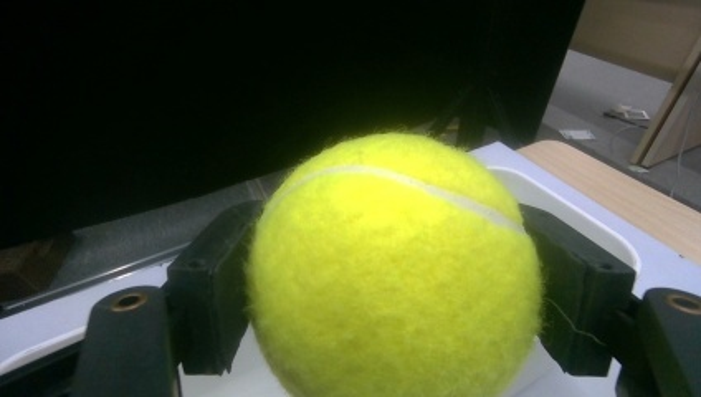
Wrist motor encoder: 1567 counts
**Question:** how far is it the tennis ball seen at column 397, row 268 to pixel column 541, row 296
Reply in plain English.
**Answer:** That's roughly 3.6 centimetres.

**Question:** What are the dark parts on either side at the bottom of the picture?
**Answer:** The gripper's fingers

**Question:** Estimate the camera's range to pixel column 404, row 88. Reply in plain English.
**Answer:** Its depth is about 125.9 centimetres.

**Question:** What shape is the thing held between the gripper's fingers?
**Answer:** It is round, like a sphere.

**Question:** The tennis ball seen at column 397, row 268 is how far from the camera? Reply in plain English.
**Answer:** Its depth is about 6.5 centimetres.

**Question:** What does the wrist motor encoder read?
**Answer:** The wrist motor encoder reads 1567 counts.

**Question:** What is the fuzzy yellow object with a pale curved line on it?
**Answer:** A tennis ball

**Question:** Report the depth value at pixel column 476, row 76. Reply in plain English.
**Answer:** The depth is 132.2 centimetres.

